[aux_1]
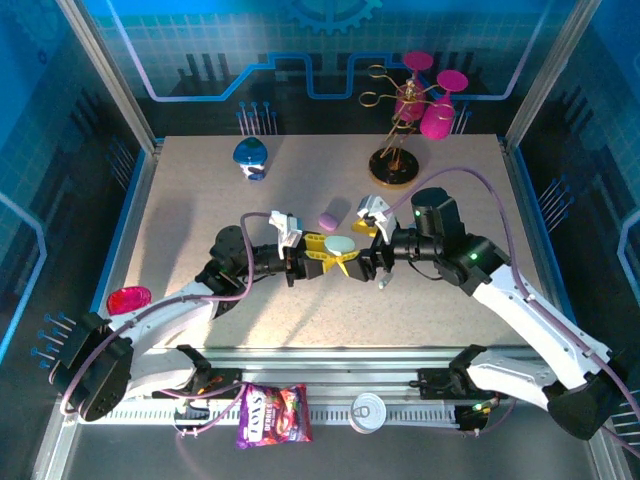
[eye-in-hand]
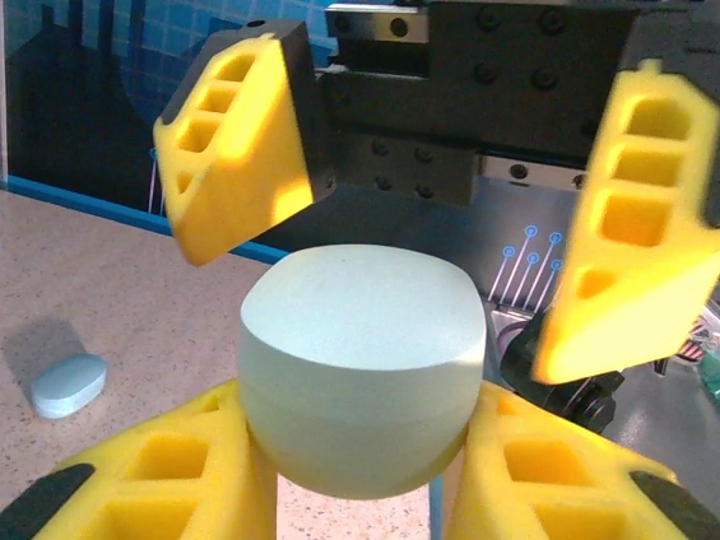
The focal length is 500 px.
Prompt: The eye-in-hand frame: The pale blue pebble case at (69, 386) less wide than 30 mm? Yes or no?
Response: no

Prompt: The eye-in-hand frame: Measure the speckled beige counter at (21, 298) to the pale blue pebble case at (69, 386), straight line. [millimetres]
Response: Just about 172 mm.

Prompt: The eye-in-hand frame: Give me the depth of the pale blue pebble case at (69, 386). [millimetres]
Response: 389 mm.

